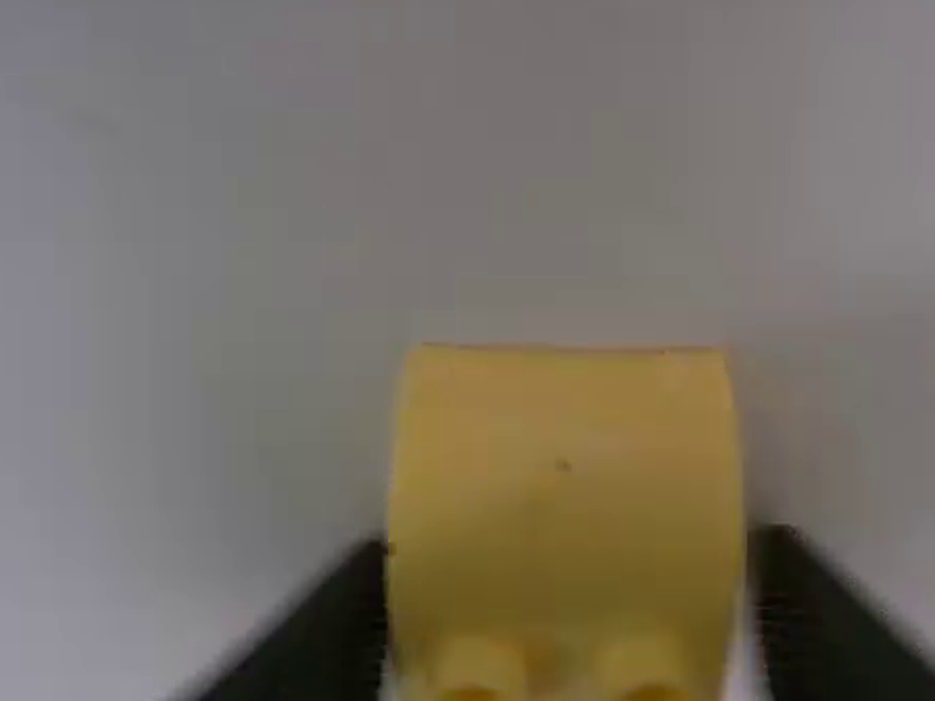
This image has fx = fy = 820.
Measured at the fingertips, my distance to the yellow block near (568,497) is 2.7 cm.
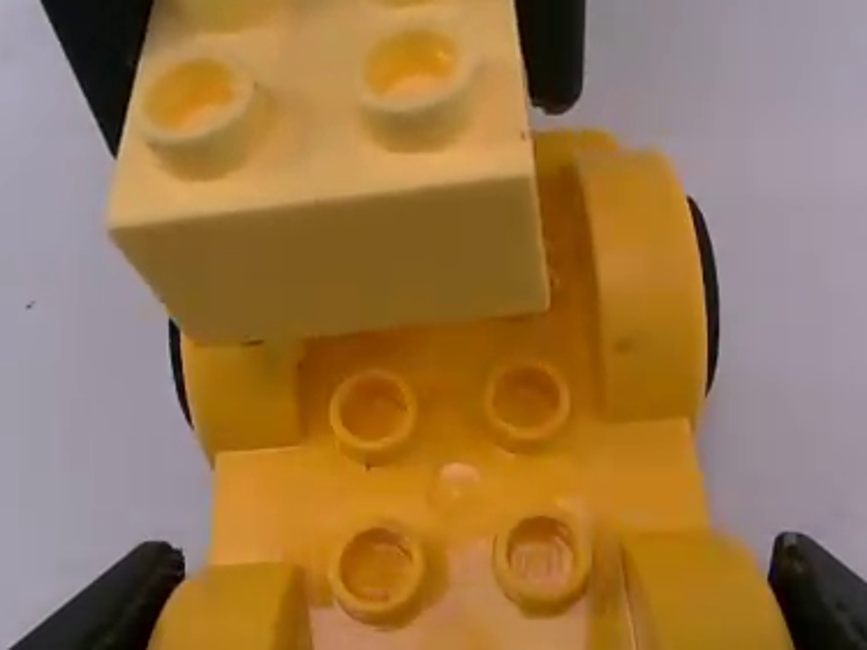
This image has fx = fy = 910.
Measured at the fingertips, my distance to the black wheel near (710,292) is 4.2 cm.
